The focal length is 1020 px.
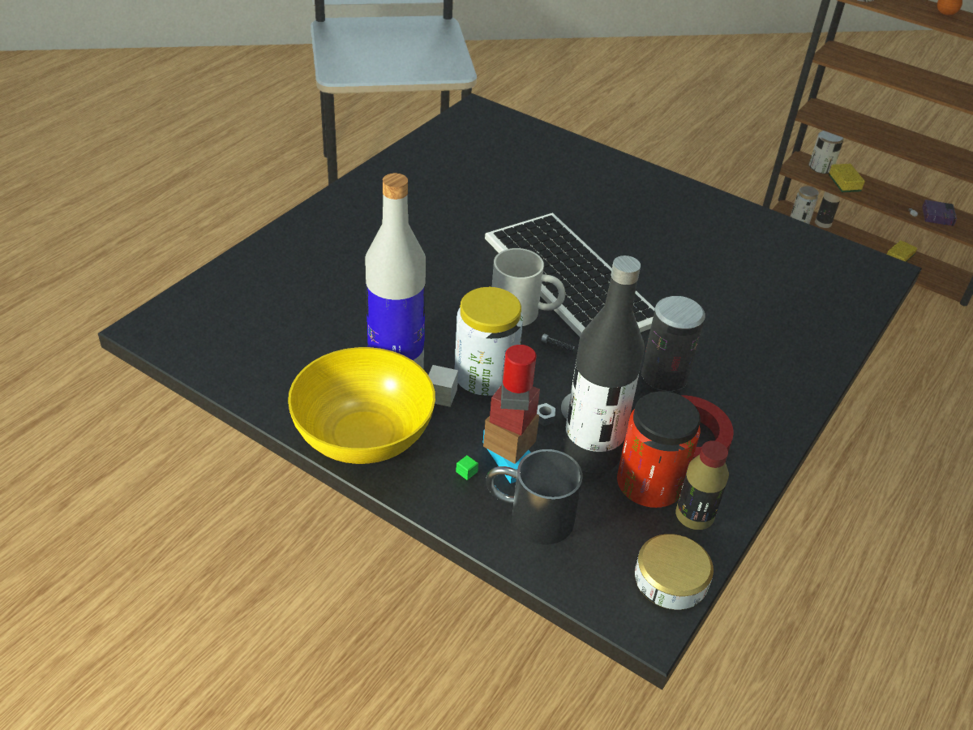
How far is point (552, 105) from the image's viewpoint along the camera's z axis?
3.644 metres

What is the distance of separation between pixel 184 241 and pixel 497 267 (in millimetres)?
1756

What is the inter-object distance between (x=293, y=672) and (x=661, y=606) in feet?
3.436

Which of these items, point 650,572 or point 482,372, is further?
point 482,372

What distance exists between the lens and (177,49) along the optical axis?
3.799 m

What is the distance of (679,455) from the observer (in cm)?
117.7

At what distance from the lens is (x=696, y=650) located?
204.1cm

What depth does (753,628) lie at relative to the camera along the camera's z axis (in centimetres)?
208.6

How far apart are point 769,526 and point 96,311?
70.61 inches

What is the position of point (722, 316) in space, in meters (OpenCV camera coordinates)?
(0.355, -0.072, 1.524)

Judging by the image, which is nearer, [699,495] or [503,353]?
[699,495]

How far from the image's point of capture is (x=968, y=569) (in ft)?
7.308

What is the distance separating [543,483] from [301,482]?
3.884ft

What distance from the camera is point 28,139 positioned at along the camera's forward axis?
129.23 inches

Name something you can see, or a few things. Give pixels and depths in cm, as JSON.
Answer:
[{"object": "mug", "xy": [545, 480], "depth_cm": 122.6}, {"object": "bottle", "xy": [396, 278], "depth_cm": 125.2}]

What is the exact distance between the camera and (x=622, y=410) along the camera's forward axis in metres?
1.214

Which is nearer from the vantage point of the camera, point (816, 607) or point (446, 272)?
point (446, 272)

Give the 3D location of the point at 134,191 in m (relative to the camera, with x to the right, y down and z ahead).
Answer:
(-1.078, -0.532, 3.106)
